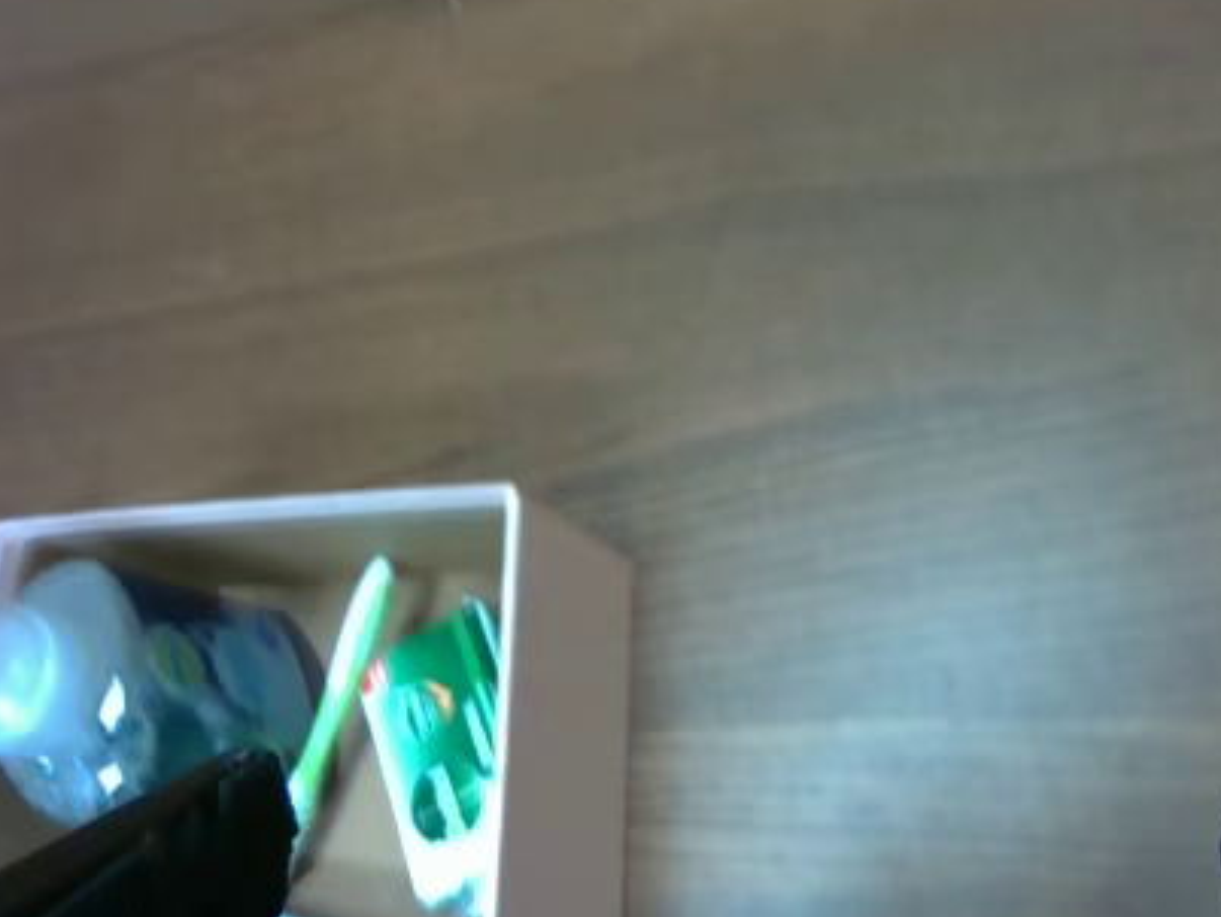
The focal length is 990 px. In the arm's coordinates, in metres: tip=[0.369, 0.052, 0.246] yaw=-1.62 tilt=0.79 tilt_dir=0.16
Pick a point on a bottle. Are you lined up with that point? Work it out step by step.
Bottle: pixel (28, 669)
Going straight down, the gripper lands at: (896, 804)
Gap right in the image ~ -0.227 m
Gap up in the image ~ 0.032 m
Image right, in the arm's axes = (cos(yaw), sin(yaw)) = (cos(-1.62), sin(-1.62)) = (-0.049, -0.999)
Image up, in the arm's axes = (-sin(yaw), cos(yaw)) = (0.999, -0.049)
Move = gap right * image right + gap up * image up = -0.227 * (-0.049, -0.999) + 0.032 * (0.999, -0.049) = (0.043, 0.225) m
Target = tip + move = (0.369, 0.052) + (0.043, 0.225) = (0.412, 0.277) m
Distance to move = sqrt(0.043**2 + 0.225**2) = 0.229 m
Lined up (within 0.02 m)? 0.229 >= 0.02, so no
